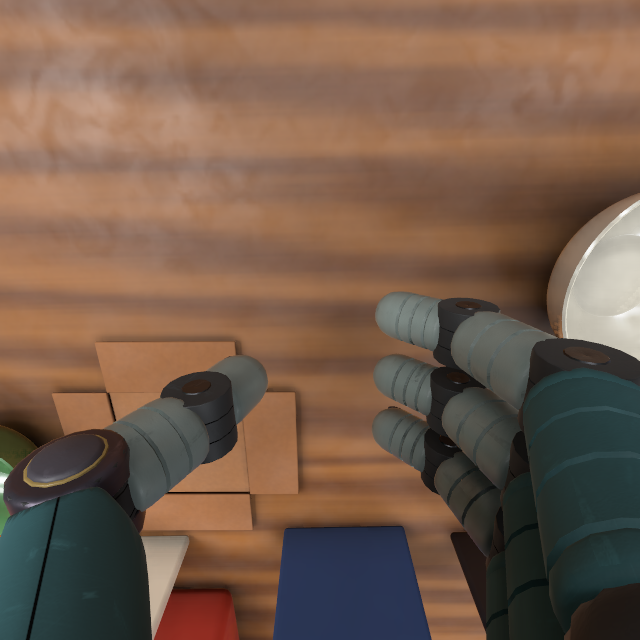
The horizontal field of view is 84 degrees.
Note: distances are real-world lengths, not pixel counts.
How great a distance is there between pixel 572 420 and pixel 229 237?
0.815 feet

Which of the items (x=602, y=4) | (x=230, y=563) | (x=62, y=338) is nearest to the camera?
(x=602, y=4)

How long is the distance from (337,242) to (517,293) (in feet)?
0.509

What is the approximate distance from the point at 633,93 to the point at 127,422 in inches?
14.35

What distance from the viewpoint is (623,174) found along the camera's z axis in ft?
0.848

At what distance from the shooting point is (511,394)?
4.70 inches

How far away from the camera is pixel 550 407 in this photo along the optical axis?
0.090 meters

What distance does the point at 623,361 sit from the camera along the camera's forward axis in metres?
0.103

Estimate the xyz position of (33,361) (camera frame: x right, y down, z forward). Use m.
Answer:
(-0.254, 0.037, 0.312)

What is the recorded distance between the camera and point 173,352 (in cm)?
30.1

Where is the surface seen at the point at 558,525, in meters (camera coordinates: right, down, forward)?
(0.043, 0.037, 0.064)

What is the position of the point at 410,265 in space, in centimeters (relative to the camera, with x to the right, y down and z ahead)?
(7.3, -4.4, 28.2)

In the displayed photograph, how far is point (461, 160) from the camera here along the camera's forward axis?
25.5cm

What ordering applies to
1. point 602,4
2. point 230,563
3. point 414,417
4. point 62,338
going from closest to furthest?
point 414,417
point 602,4
point 62,338
point 230,563

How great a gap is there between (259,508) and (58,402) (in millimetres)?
220

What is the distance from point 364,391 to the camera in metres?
0.323

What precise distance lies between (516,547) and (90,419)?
352 mm

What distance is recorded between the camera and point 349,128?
248mm

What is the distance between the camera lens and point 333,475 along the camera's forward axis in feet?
1.172

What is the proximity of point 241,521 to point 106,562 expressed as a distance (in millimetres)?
322

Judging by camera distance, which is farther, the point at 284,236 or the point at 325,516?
the point at 325,516

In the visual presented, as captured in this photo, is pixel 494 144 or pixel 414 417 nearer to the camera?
pixel 414 417

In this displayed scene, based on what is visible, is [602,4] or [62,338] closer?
[602,4]
